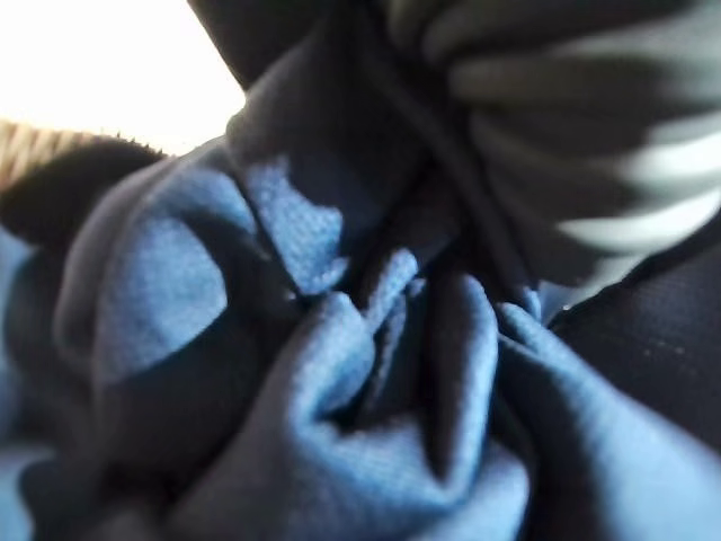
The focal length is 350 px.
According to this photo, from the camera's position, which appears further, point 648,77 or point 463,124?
point 463,124

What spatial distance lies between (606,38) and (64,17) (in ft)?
0.58

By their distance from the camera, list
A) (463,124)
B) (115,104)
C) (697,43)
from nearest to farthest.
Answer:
(697,43) < (463,124) < (115,104)

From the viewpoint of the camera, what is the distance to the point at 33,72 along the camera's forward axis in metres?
0.12

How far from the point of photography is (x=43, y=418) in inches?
2.67

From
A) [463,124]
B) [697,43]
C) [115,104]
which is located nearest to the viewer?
[697,43]

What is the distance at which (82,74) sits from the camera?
0.435 feet

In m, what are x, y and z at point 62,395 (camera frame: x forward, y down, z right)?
(0.069, 0.020, -0.059)

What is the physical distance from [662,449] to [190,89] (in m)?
0.21

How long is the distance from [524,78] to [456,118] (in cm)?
1.4

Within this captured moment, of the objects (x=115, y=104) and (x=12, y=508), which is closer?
(x=12, y=508)

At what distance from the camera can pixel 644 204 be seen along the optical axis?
2.38 inches

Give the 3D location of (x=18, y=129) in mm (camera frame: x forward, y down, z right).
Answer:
(118, -55, -118)

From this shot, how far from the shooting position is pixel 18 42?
0.12m

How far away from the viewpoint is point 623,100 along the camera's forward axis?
0.05 meters

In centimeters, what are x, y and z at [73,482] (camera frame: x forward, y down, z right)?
(6.1, 3.3, -5.1)

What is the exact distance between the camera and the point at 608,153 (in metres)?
0.05

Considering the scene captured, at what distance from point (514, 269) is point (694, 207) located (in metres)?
0.03

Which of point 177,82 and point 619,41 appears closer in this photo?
point 619,41

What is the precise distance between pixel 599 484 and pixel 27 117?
0.19 metres

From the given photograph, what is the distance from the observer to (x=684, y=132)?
0.05 metres

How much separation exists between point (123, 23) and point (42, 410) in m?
0.16

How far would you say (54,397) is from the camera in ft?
0.23
